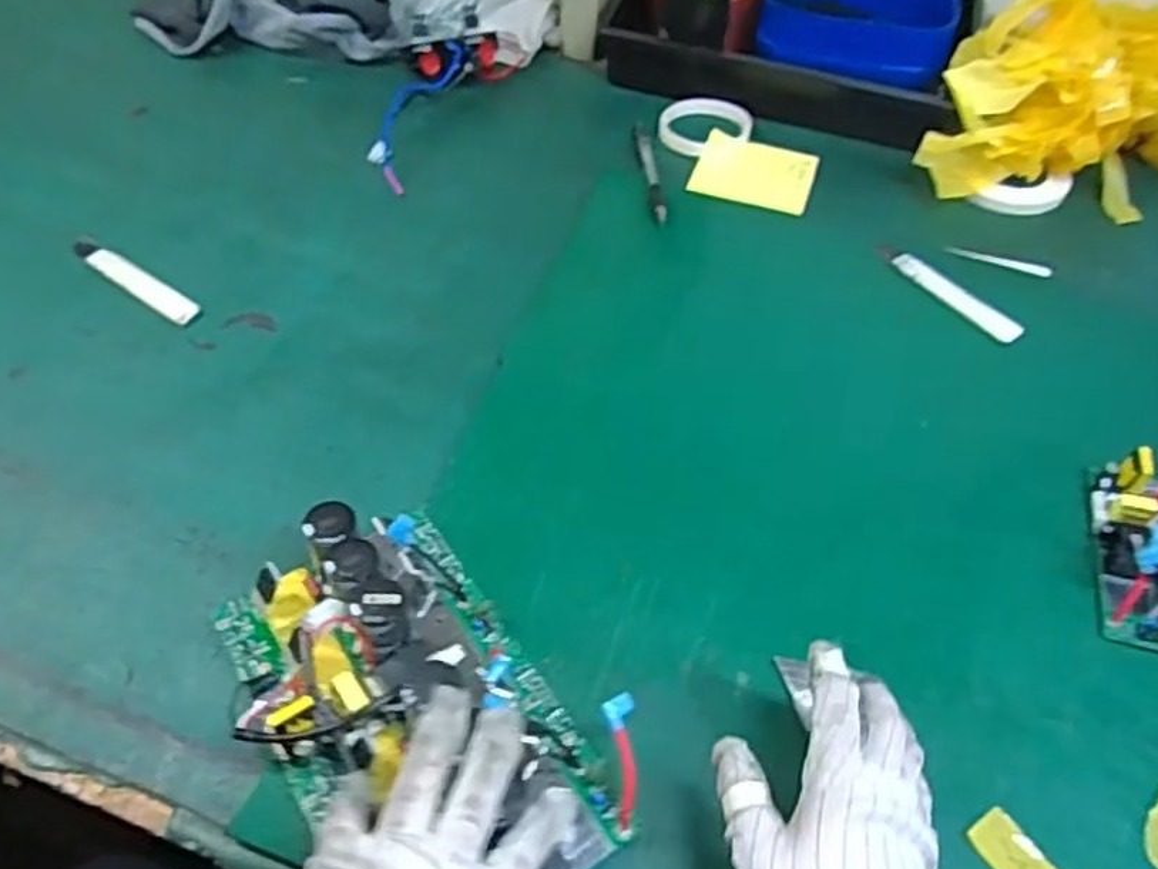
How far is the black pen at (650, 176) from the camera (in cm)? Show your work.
Edges: (639, 125), (662, 226)
True span parallel to the image plane ~ 9.4 cm
Span in the image = sqrt((662 - 639)**2 + (226 - 125)**2) = 104 px
Focal length ~ 890 px
Distance from the camera = focal length * true span / span in the image = 890 * 9.4 / 104 = 80.4 cm
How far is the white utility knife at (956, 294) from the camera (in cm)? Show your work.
Edges: (891, 257), (1017, 340)
True span parallel to the image plane ~ 12.6 cm
Span in the image = sqrt((1017 - 891)**2 + (340 - 257)**2) = 151 px
Distance from the camera = focal length * true span / span in the image = 890 * 12.6 / 151 = 74.3 cm
